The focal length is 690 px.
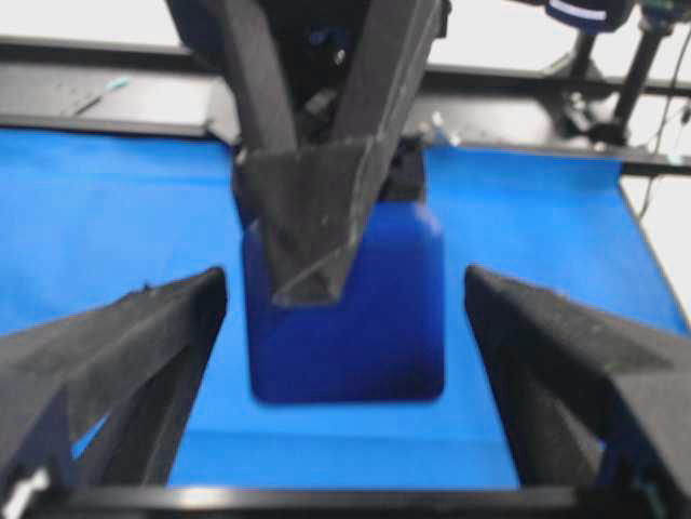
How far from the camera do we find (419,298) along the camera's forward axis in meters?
0.14

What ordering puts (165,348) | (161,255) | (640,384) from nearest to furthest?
(640,384), (165,348), (161,255)

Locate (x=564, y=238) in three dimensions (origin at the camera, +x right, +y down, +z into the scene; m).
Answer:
(0.203, -0.015, 0.606)

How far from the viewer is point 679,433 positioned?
0.09 m

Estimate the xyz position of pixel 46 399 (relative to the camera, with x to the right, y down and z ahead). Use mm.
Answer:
(-38, 19, 91)

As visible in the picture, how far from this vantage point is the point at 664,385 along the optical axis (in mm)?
90

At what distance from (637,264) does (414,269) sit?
50.5 cm

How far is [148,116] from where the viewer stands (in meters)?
0.71

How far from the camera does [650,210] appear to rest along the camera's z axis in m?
0.65

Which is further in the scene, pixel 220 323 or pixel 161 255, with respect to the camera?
pixel 161 255

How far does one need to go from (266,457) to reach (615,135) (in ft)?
1.77

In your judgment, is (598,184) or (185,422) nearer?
(185,422)

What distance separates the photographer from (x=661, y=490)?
0.08 metres

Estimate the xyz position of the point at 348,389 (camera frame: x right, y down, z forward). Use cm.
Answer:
(0.3, 2.9, 14.7)

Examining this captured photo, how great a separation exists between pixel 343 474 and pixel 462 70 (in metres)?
0.54

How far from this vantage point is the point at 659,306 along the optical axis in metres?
0.55

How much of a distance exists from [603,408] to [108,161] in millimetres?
608

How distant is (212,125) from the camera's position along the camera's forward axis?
25.73 inches

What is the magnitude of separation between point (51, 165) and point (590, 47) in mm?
593

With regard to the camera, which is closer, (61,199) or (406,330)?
(406,330)

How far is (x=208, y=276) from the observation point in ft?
0.50

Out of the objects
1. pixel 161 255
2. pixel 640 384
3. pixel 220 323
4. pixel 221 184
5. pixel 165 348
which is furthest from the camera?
pixel 221 184

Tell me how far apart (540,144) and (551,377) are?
627mm
